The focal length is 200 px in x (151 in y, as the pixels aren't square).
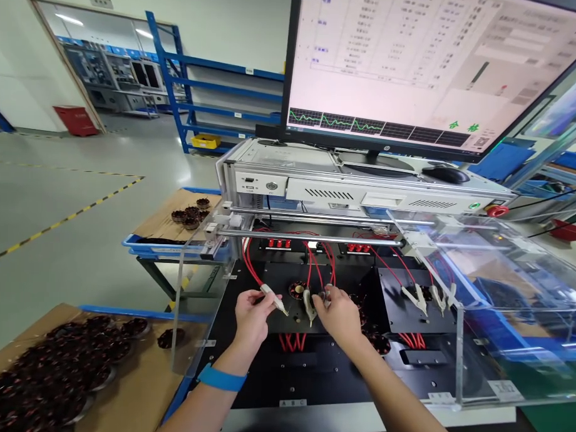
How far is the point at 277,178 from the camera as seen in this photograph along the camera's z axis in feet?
1.344

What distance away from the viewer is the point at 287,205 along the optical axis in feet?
3.356

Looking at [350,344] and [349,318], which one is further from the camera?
[349,318]

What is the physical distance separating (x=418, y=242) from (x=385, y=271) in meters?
0.219

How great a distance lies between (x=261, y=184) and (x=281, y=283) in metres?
0.308

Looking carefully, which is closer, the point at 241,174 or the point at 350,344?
the point at 350,344

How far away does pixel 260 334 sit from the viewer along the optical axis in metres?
0.333

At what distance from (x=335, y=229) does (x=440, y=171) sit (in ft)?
1.638

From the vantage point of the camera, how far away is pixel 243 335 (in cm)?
32.2

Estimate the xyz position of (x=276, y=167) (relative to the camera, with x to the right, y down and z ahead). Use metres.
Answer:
(-0.022, -0.130, 0.408)

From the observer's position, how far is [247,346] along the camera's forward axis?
1.006ft

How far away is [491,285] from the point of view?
21.42 inches

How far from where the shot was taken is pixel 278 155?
47.7 cm

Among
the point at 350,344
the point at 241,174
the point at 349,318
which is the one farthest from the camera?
the point at 241,174

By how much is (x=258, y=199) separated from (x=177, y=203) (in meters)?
0.475

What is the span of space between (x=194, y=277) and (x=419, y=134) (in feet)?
5.049

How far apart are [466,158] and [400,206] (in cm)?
24.8

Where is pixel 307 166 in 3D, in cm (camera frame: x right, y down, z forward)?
(4.3, -14.1, 42.8)

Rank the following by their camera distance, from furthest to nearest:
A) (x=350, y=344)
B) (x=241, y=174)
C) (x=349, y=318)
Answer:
(x=241, y=174) > (x=349, y=318) > (x=350, y=344)

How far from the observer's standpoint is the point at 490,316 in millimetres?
454

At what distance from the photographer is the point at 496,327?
0.441m

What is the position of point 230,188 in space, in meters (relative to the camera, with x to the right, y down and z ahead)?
(-0.120, -0.076, 0.435)
